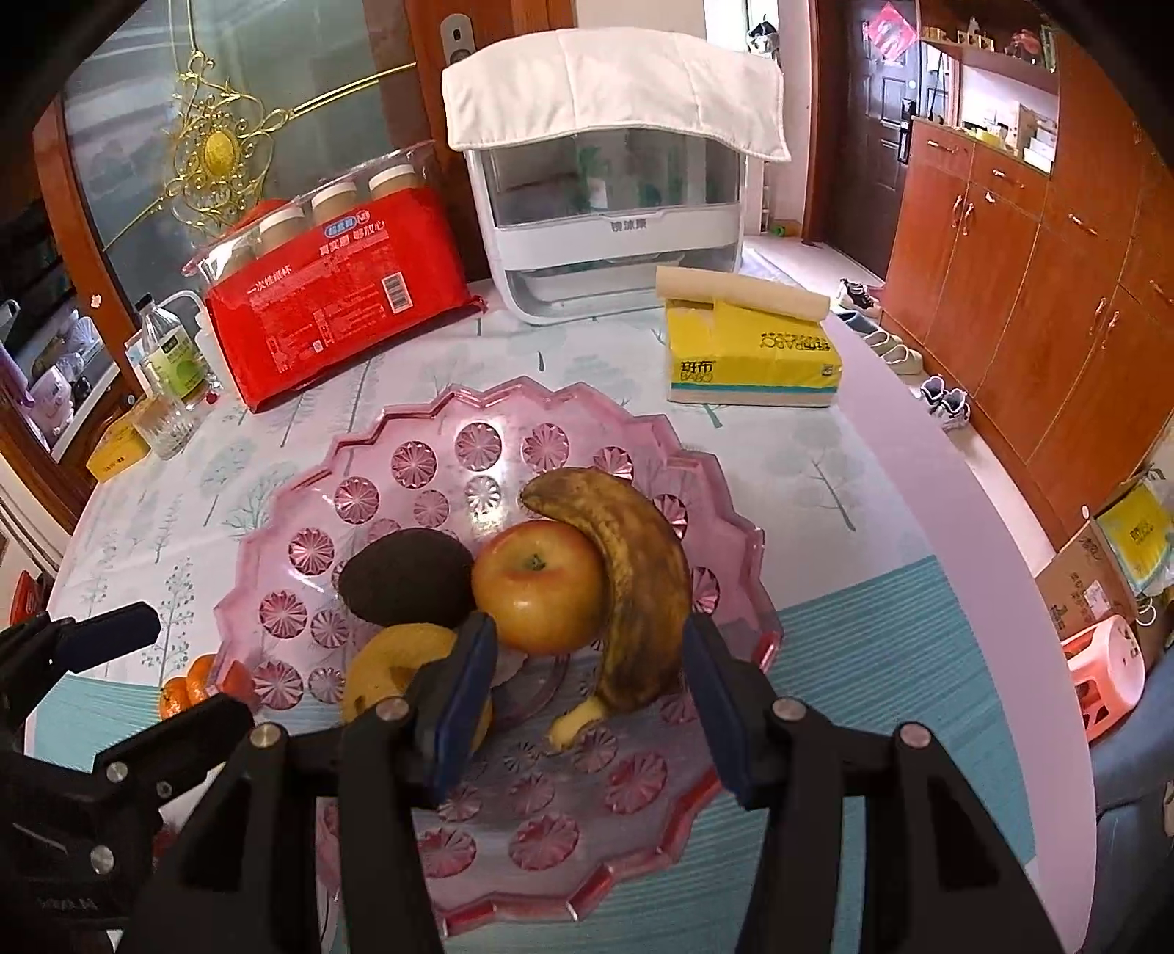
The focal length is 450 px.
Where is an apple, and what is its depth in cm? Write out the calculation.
Pixel: (540, 577)
Edges: (472, 587), (607, 587)
Span in the image = 607 - 472 = 135 px
True span ~ 6.1 cm
Depth = focal length * true span / span in the image = 450 * 6.1 / 135 = 20.3 cm
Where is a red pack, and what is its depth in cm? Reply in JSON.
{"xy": [373, 273], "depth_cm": 38.0}
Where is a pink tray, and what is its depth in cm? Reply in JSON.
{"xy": [536, 836], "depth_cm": 13.7}
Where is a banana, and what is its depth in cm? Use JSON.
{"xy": [642, 551], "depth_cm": 18.4}
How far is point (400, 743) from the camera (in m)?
0.068
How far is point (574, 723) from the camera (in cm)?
17.4
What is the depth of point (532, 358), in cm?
39.5
